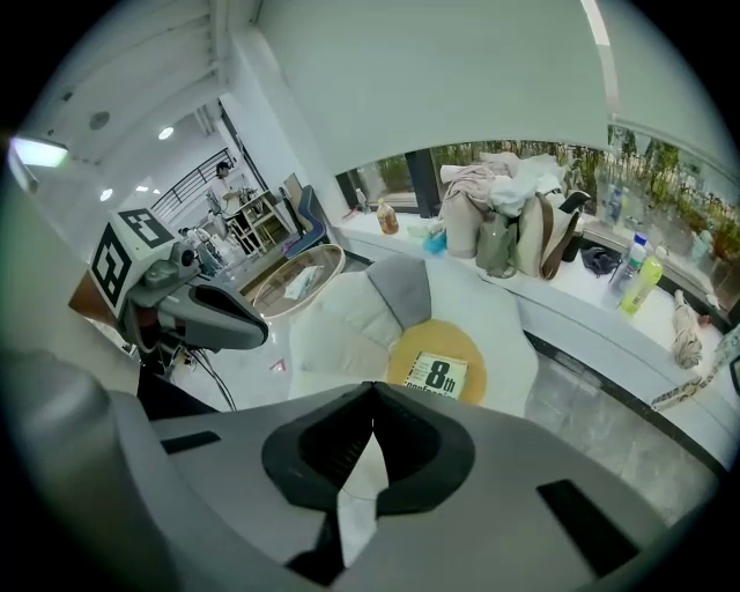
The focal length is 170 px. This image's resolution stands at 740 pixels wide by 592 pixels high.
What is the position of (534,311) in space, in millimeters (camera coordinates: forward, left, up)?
(514, -610, -66)

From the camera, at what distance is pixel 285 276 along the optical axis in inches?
42.02

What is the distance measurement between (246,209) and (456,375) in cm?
297.1

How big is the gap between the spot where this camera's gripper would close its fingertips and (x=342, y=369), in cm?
52.2

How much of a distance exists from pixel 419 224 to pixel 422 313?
0.444 metres

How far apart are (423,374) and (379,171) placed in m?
1.581

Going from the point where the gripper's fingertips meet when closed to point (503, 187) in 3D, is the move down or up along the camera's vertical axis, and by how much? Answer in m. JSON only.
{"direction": "up", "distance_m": 0.352}

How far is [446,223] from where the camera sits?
58.5cm

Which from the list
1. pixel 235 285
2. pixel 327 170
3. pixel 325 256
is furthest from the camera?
pixel 235 285

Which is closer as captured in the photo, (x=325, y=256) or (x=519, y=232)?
(x=519, y=232)

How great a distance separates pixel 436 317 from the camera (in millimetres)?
703

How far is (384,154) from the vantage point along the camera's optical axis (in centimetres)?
81.4

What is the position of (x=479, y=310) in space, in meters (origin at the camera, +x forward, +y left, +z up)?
(0.570, -0.385, -0.059)

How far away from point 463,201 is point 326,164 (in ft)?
4.369

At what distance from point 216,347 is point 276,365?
1.268 meters

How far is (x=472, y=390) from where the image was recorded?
45.2cm

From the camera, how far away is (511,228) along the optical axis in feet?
1.495

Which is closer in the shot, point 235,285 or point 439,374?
point 439,374

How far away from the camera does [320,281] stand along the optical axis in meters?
0.768

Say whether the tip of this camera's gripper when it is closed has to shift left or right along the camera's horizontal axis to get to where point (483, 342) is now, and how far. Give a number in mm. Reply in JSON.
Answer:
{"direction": "right", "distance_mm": 387}

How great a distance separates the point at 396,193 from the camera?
1.375 m

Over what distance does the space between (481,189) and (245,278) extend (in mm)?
2861

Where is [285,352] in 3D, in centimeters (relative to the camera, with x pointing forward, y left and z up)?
(122.2, 66.9, -44.4)

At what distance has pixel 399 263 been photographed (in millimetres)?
730

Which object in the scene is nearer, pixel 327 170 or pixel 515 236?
pixel 515 236

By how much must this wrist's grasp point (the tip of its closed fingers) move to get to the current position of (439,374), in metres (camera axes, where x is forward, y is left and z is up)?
(0.372, -0.210, -0.187)

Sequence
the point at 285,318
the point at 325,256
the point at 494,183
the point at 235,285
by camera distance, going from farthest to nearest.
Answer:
the point at 235,285 > the point at 325,256 > the point at 285,318 > the point at 494,183
